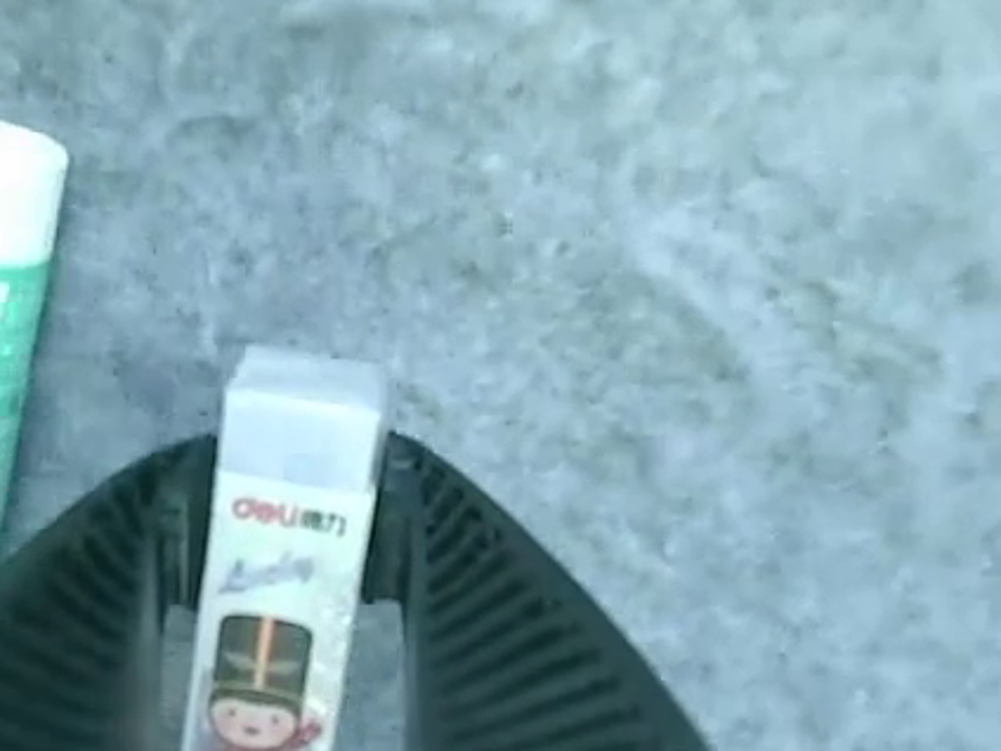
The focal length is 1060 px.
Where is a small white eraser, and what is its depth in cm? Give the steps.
Location: (270, 582)
Edge pixels: (201, 586), (355, 611)
Apparent size = √((355 − 201)² + (611 − 586)²) = 156 px
Physical size ≈ 1.7 cm
Distance = focal length × physical size ÷ apparent size = 1060 × 1.7 ÷ 156 = 11.6 cm
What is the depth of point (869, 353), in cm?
13.9
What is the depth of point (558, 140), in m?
0.13
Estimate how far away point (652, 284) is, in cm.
13.8
